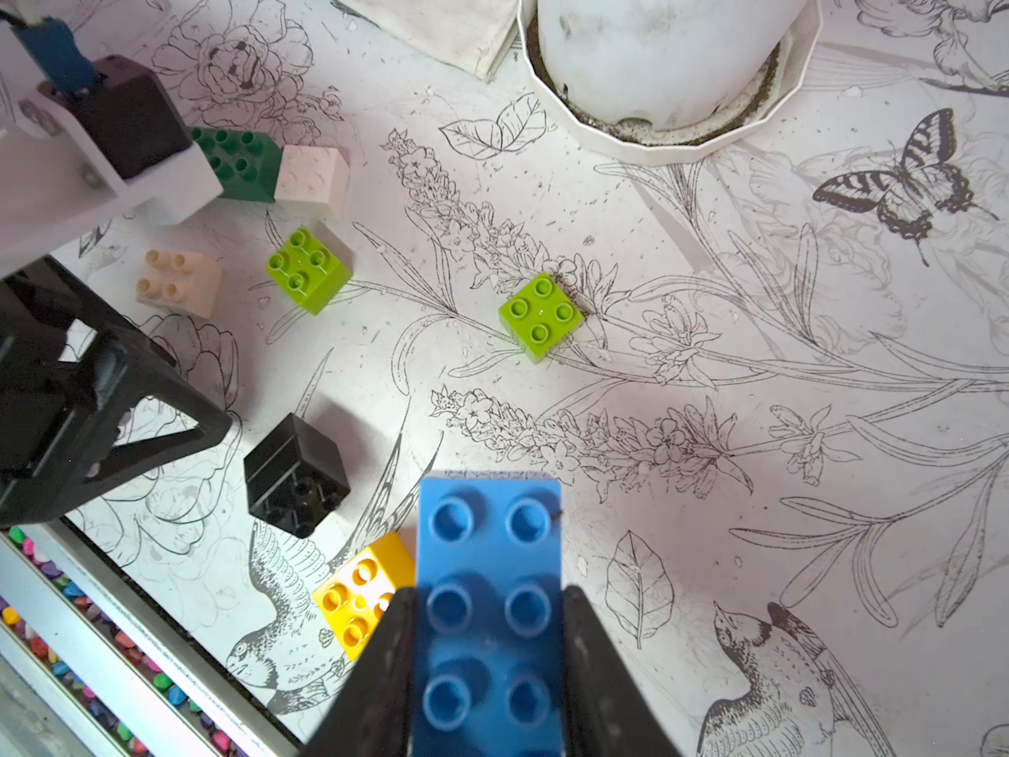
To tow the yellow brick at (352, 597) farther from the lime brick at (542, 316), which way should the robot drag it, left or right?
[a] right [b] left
b
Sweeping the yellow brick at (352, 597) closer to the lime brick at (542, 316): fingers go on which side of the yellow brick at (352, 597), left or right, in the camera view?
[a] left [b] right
a
